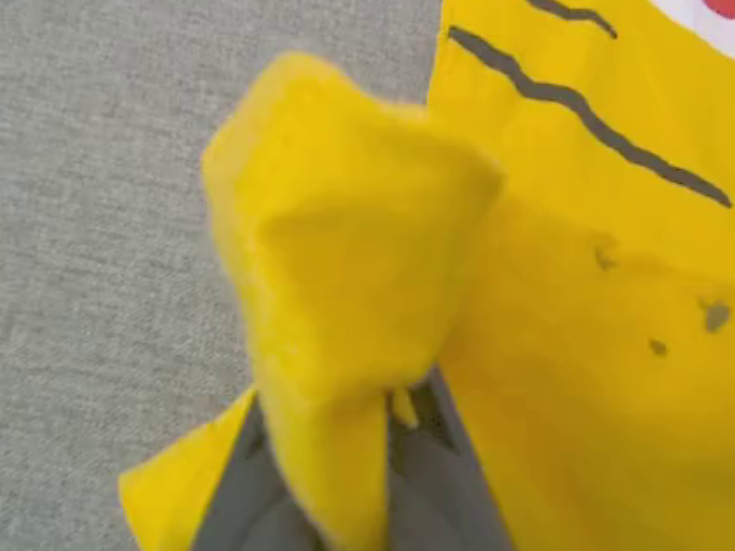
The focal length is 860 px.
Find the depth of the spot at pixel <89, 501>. 0.158 meters
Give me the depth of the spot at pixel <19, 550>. 0.152 meters
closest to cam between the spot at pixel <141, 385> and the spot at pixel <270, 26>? the spot at pixel <141, 385>
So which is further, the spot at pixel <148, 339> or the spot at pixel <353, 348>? the spot at pixel <148, 339>
